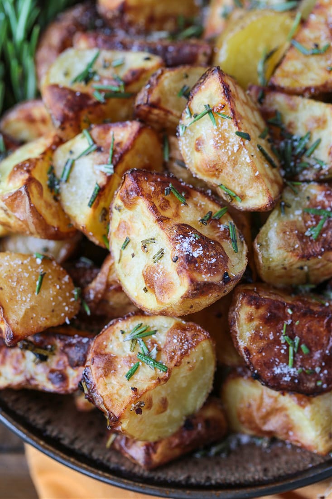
Quick check: the potato wedge seen at (x=172, y=245) wider than 21 mm?

Yes.

Quick check: the roasted potato seen at (x=228, y=143) wider than 12 mm?

Yes.

Tell which of the roasted potato seen at (x=228, y=143) and the chopped rosemary seen at (x=310, y=50) is physically bigger.

The roasted potato.

For this image, determine the depth of the roasted potato seen at (x=228, y=143). In mm, please.

Approx. 226 mm.

